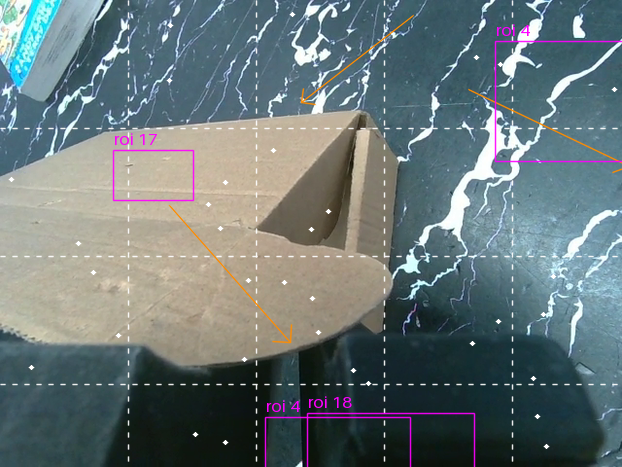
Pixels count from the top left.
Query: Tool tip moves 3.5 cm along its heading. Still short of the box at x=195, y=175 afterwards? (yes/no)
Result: No
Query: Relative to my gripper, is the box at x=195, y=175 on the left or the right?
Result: From what I can see, left.
